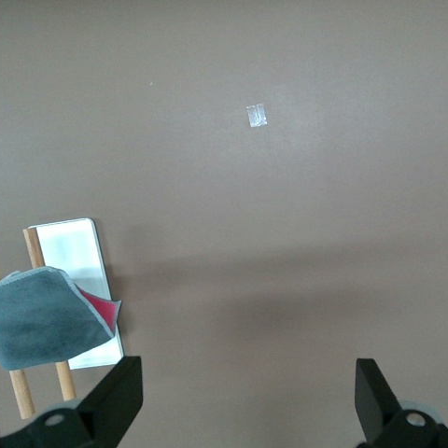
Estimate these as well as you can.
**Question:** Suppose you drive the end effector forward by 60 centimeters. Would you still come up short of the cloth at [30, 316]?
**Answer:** No.

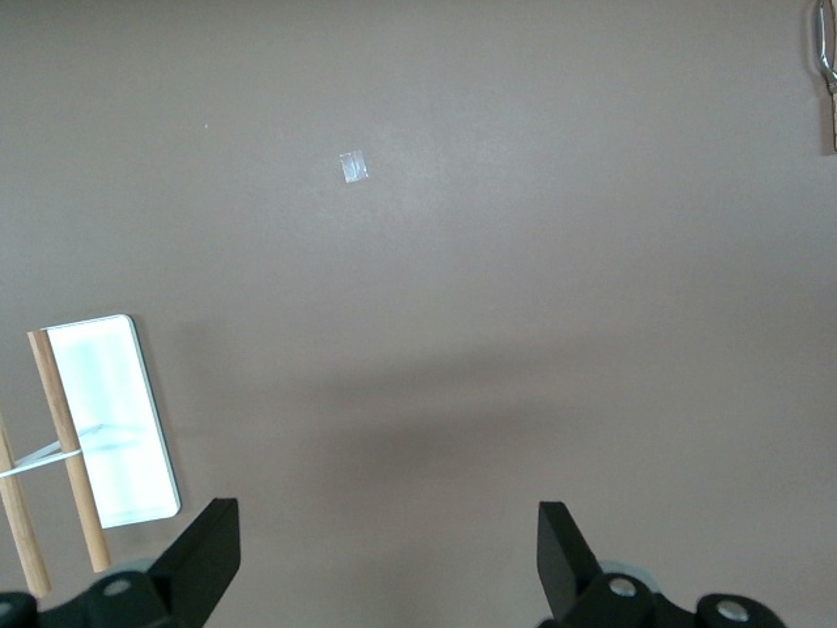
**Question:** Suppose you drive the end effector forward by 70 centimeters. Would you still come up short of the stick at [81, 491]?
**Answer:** No.

